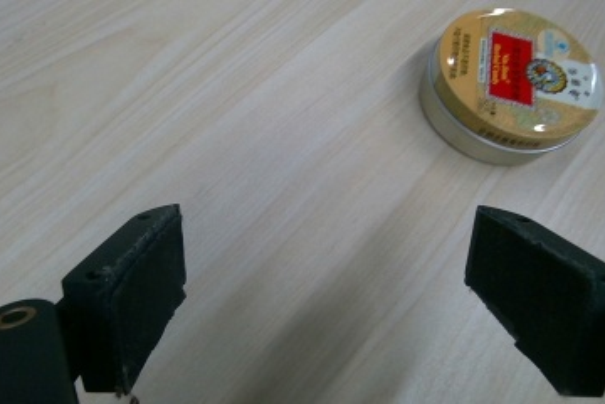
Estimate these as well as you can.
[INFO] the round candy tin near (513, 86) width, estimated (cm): 6.6
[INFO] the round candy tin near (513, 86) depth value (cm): 14.9
